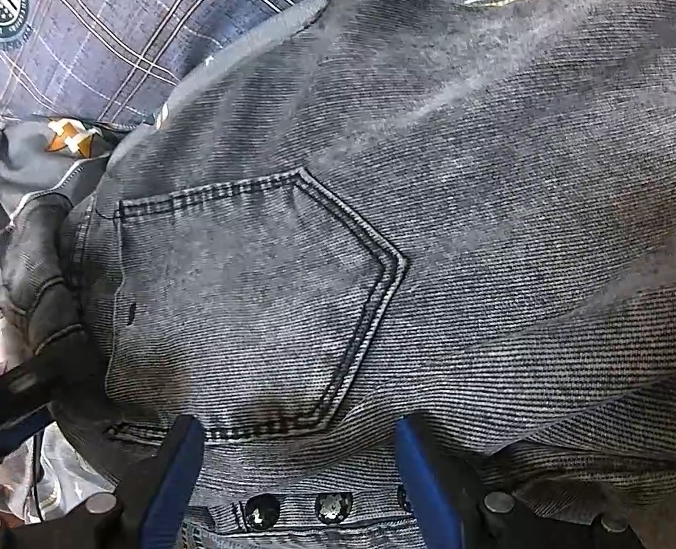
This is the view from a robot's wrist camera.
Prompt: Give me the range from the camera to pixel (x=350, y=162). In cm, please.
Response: Approximately 14.8 cm

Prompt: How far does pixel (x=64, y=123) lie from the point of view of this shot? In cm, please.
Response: Approximately 42.3 cm

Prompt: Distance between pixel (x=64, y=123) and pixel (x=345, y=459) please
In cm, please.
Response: Approximately 53.0 cm

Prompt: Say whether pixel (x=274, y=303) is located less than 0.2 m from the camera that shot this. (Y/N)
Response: Y

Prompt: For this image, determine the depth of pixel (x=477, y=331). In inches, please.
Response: Approximately 4.3 in

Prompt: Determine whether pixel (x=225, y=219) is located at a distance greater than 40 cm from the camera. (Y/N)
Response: N

